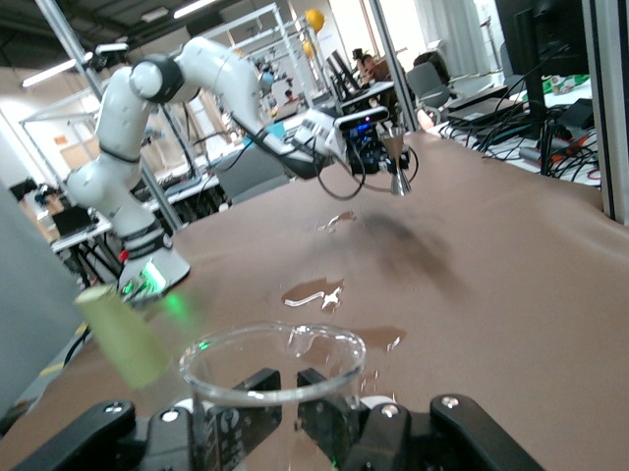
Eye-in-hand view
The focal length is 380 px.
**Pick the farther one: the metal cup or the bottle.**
the metal cup

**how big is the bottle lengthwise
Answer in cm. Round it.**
16 cm

